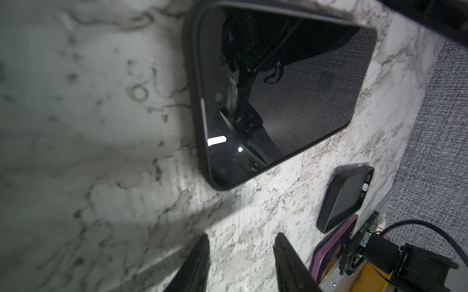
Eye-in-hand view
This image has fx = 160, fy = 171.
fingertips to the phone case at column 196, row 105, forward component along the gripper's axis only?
The phone case at column 196, row 105 is 0.008 metres ahead.
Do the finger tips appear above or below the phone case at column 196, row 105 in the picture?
The finger tips appear below the phone case at column 196, row 105 in the picture.
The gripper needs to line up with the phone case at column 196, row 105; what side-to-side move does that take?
It comes to 0.017 metres to the left.
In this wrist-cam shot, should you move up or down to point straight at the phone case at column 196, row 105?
Move up in the image.
